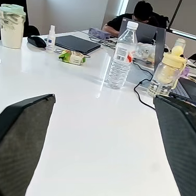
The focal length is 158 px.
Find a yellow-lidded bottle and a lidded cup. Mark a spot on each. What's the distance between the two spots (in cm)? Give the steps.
Yellow-lidded bottle: at (166, 72), depth ≈ 61.4 cm
Lidded cup: at (12, 25), depth ≈ 66.0 cm
Offset across the image ≈ 65.6 cm
Depth offset = 66.0 − 61.4 = 4.6 cm
Straight-line distance = √(offset across the image² + depth offset²) = √(65.6² + 4.6²) = 65.8 cm
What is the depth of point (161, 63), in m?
0.615
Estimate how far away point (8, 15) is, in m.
0.636
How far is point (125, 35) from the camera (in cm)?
54.3
